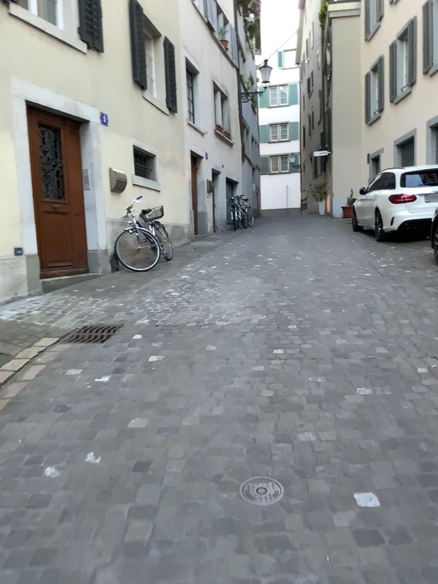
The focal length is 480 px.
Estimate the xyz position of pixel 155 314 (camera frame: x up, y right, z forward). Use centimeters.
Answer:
(-28, -61, 467)

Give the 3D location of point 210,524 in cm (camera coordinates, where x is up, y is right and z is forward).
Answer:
(-90, -3, 181)

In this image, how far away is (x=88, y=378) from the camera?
322 cm

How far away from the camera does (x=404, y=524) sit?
1735mm

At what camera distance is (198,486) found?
2.05 metres

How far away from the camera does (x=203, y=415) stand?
8.69 ft

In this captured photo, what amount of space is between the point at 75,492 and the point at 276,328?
2.34 metres

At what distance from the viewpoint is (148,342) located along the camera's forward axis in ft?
12.7

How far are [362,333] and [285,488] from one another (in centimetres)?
209

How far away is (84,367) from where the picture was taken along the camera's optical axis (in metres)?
3.41

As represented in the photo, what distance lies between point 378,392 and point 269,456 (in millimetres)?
891

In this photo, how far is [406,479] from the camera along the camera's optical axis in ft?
6.48

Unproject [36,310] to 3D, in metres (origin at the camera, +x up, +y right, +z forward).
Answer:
(-0.25, -1.84, 4.90)

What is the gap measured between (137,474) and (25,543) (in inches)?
20.8

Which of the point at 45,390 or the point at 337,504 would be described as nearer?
the point at 337,504

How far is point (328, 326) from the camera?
13.3 ft

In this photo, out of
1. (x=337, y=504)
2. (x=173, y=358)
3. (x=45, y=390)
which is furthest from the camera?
(x=173, y=358)

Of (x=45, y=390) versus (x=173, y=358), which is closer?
(x=45, y=390)

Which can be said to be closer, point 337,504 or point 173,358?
point 337,504

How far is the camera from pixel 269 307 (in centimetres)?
469

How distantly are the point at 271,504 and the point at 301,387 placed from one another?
1.08 meters

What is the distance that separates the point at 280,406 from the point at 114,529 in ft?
3.85

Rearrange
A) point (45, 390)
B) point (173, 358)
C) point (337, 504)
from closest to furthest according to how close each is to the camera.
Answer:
point (337, 504), point (45, 390), point (173, 358)
